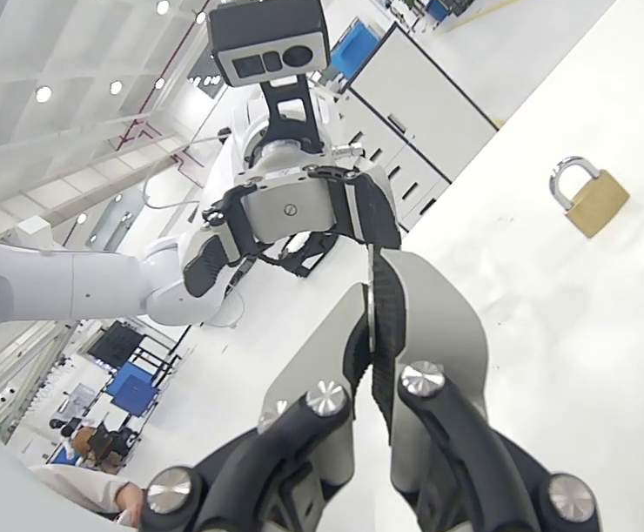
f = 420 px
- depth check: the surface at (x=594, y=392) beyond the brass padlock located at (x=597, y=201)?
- Nope.
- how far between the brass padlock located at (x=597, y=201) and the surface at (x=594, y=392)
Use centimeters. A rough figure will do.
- 16 cm.
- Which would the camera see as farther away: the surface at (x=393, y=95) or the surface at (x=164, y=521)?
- The surface at (x=393, y=95).
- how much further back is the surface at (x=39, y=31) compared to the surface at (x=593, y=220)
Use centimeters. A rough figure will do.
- 376 cm.
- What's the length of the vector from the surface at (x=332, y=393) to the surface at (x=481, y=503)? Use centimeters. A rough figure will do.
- 3 cm.
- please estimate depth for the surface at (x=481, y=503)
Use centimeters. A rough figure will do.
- 6 cm.
